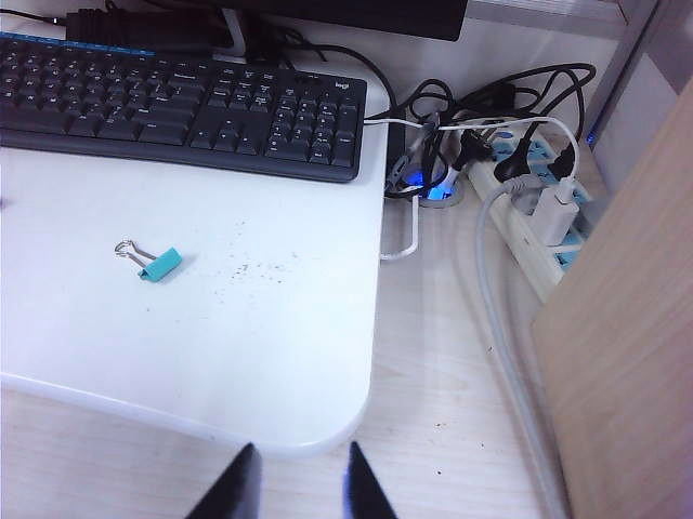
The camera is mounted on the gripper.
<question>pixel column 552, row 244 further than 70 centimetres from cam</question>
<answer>No.</answer>
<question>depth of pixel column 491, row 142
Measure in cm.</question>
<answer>I'd estimate 52 centimetres.</answer>
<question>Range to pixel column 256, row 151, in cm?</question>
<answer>Depth: 42 centimetres.</answer>
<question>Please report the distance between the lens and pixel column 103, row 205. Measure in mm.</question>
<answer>That's 384 millimetres.</answer>
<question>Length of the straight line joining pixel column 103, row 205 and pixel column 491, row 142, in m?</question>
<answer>roughly 0.38 metres</answer>
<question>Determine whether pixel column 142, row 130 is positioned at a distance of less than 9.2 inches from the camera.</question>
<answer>No.</answer>
